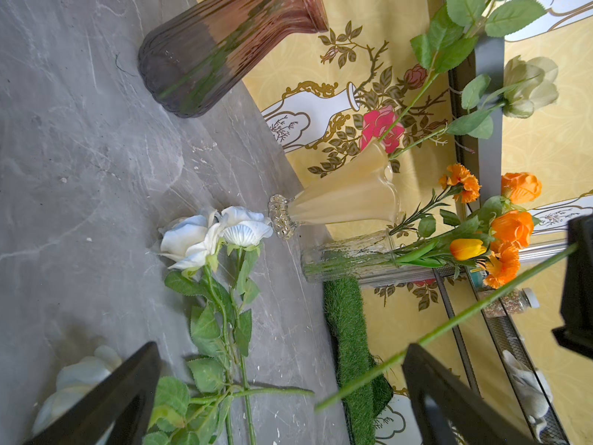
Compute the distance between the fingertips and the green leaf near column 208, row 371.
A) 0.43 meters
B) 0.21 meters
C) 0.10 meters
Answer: B
